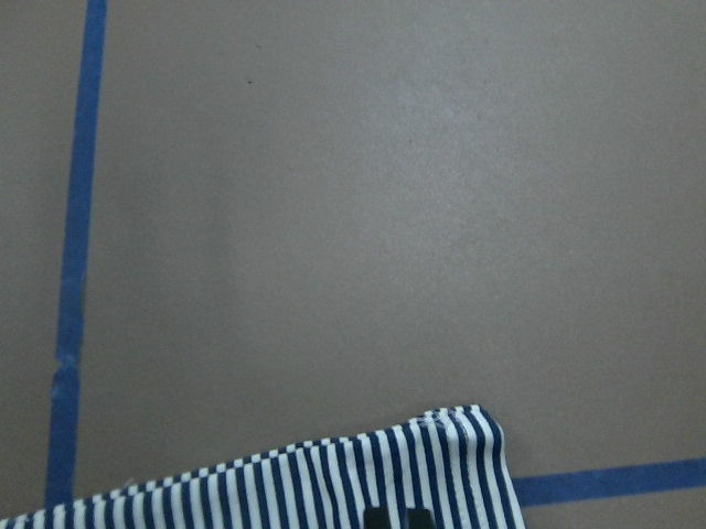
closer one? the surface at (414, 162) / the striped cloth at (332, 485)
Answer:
The striped cloth at (332, 485) is nearer.
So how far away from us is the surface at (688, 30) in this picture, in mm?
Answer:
261 mm from the camera.
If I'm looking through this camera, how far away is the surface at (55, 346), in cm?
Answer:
I'd say 19.6 cm.
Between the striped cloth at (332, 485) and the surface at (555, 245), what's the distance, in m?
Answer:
roughly 0.133 m
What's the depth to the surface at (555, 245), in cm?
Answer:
Close to 21.8 cm.
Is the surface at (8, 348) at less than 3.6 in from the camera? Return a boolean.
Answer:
False
